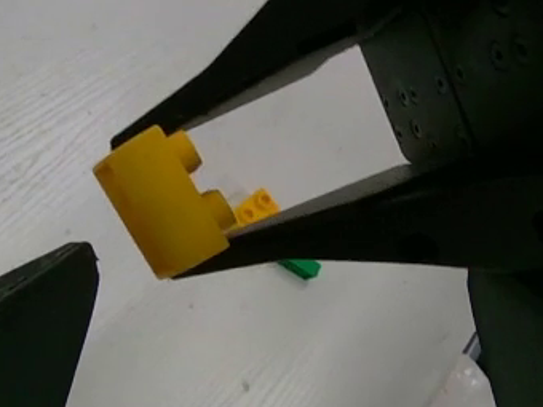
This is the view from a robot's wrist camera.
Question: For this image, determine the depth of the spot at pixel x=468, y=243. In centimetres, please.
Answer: 12.3 cm.

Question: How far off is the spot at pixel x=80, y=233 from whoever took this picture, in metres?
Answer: 0.365 m.

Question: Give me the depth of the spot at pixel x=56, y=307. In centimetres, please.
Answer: 13.2 cm.

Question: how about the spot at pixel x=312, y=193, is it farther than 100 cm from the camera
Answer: Nope.

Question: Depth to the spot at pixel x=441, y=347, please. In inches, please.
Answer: 18.3 in.

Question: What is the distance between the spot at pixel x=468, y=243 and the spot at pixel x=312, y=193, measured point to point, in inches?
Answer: 12.8 in.

